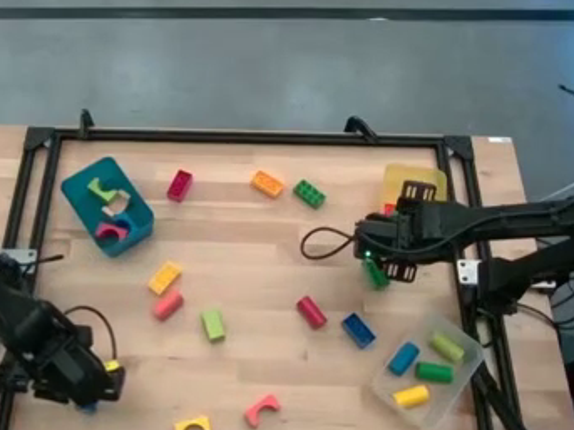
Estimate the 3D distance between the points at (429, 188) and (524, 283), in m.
0.218
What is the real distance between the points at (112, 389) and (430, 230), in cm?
53.3
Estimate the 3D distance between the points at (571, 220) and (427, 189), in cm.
26.0
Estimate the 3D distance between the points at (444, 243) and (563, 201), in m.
0.158
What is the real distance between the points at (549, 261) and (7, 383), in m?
0.862
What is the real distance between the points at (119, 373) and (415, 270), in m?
0.540
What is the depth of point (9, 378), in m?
0.838
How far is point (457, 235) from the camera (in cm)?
74.7
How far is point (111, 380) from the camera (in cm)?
83.3
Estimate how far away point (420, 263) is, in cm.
83.6
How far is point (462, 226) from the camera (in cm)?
75.0
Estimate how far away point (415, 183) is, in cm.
91.8
